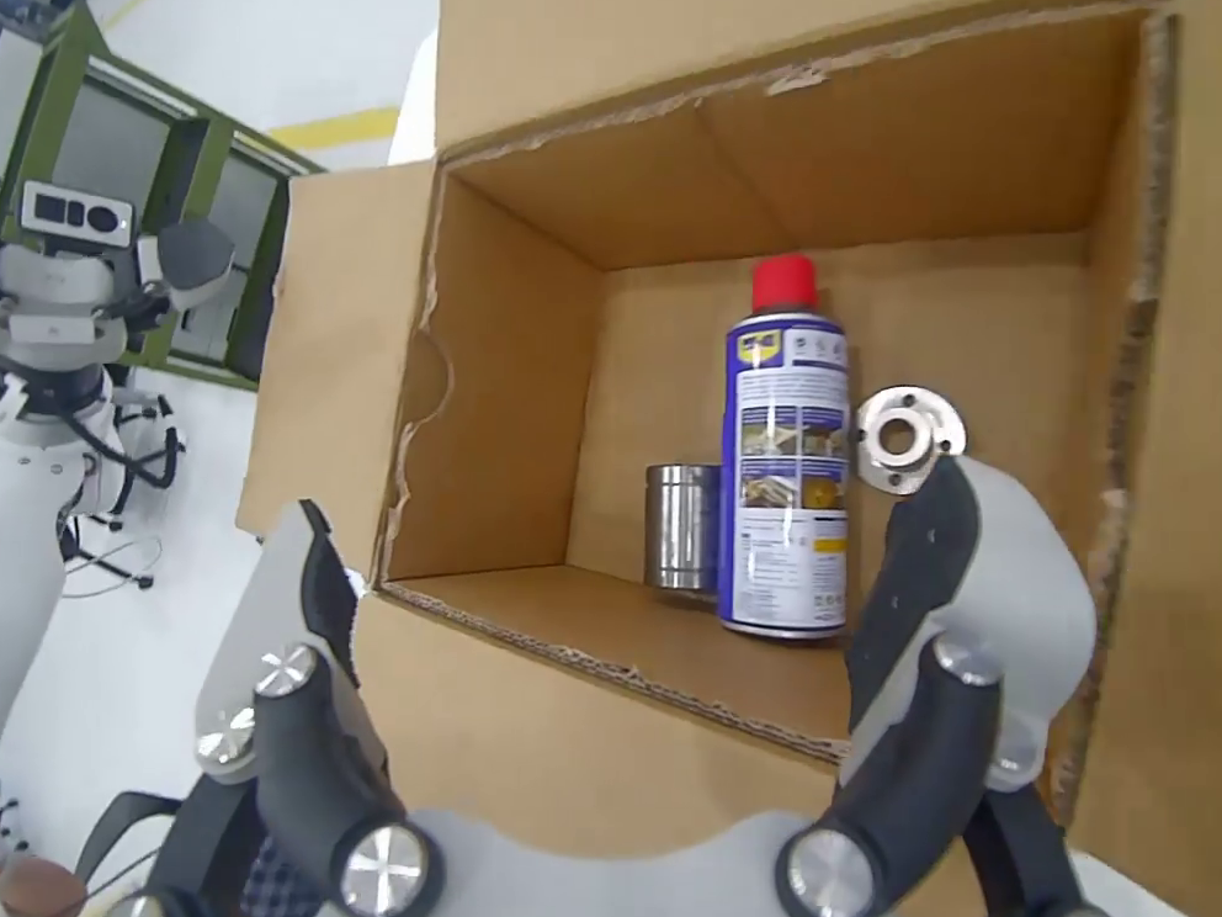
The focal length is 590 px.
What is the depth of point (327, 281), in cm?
33.4
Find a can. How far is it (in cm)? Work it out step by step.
Location: (787, 455)
Edges: (780, 641), (790, 255)
Span in the image = sqrt((790 - 780)^2 + (641 - 255)^2) = 386 px
Actual span ≈ 19.6 cm
Distance from the camera = focal length * actual span / span in the image = 590 * 19.6 / 386 = 30.0 cm
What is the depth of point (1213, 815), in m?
0.124
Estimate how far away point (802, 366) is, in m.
0.285
